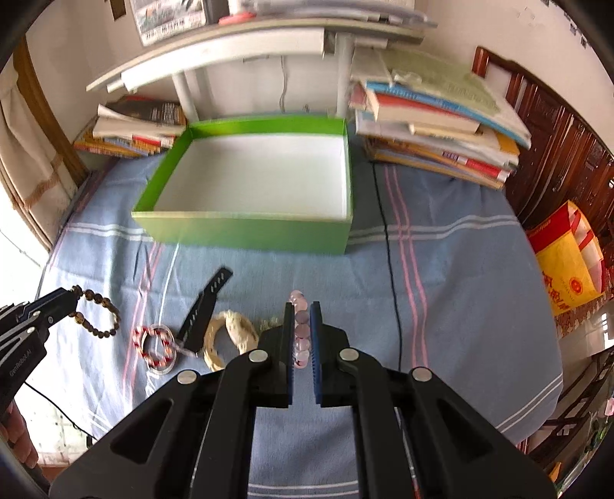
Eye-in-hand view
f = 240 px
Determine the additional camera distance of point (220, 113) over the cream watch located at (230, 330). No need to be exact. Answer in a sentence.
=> Compared with the cream watch located at (230, 330), point (220, 113) is farther from the lens by 301 millimetres.
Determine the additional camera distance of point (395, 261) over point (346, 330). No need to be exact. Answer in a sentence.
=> Compared with point (346, 330), point (395, 261) is farther from the lens by 39 millimetres.
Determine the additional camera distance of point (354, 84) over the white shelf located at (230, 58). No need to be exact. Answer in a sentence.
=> Compared with the white shelf located at (230, 58), point (354, 84) is farther from the lens by 164 millimetres.
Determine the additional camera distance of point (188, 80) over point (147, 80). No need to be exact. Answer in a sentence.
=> Compared with point (147, 80), point (188, 80) is farther from the lens by 232 millimetres.
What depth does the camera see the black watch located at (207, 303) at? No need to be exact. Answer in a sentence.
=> Along the camera's viewing axis, the black watch located at (207, 303) is 241 millimetres out.
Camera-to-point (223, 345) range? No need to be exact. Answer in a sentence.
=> By my estimate, point (223, 345) is 239 millimetres from the camera.
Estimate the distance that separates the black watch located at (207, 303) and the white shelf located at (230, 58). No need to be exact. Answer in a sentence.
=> Taking depth into account, the black watch located at (207, 303) and the white shelf located at (230, 58) are 269 millimetres apart.
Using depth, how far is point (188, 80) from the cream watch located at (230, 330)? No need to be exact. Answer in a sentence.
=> Point (188, 80) and the cream watch located at (230, 330) sit about 566 millimetres from each other.
